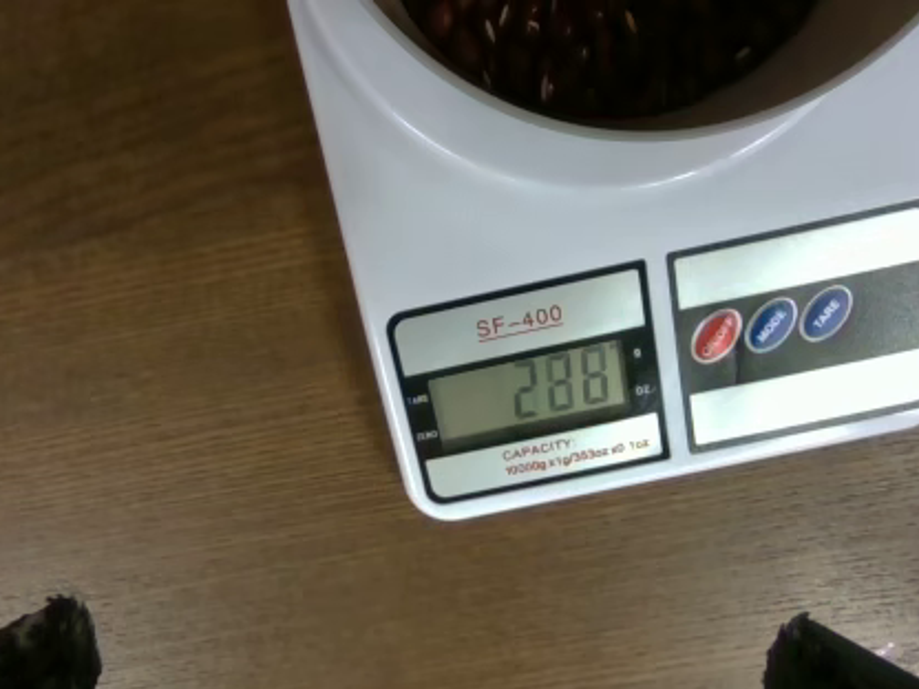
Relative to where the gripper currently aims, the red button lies 7.2 cm to the right and 0.4 cm up.
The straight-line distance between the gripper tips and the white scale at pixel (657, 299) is 12.2 cm.
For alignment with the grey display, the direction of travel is right.
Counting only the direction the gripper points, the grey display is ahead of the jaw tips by 10.5 cm.
